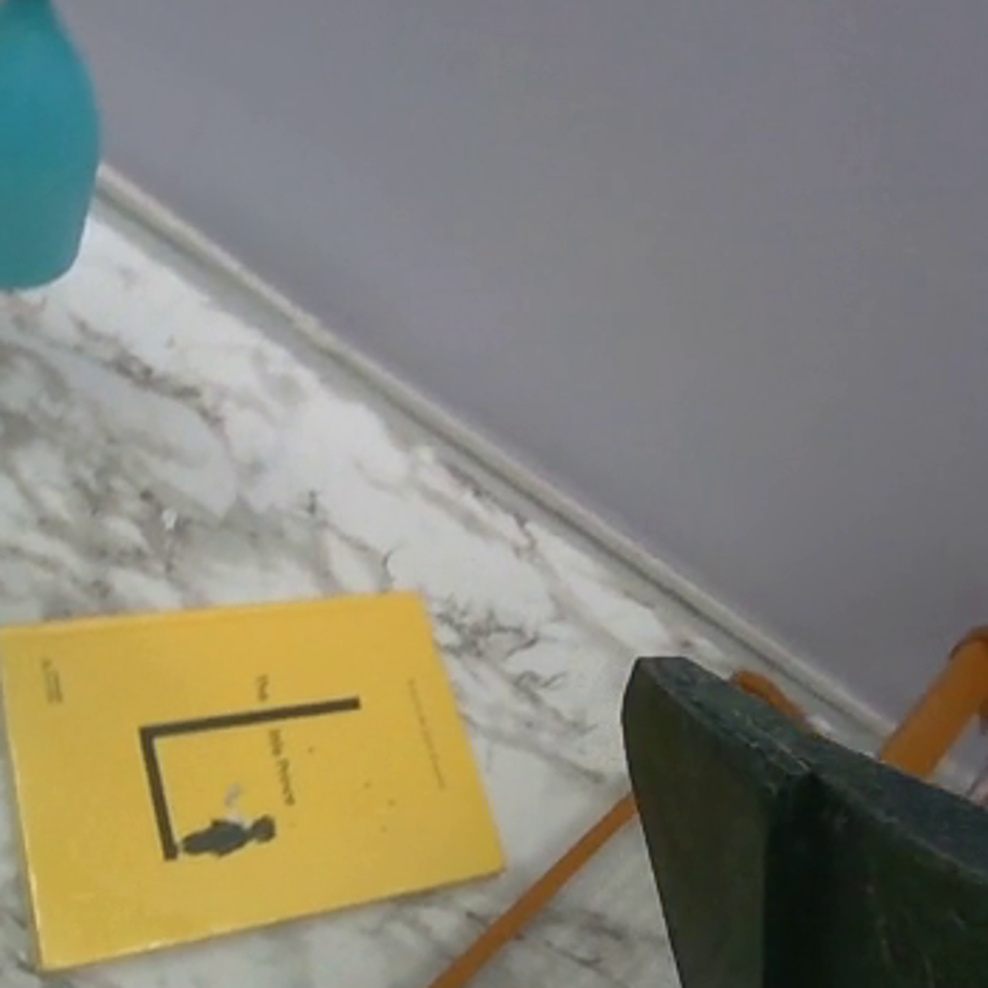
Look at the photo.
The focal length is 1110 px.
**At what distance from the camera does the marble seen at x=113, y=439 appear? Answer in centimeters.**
That's 57.5 cm.

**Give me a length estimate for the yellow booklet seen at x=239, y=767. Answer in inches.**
Estimated 8.4 in.

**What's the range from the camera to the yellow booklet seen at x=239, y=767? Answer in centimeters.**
It's 49.2 cm away.

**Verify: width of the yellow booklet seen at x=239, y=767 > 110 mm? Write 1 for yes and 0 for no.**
1

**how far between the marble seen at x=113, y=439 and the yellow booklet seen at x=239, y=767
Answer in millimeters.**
Approximately 189 mm.

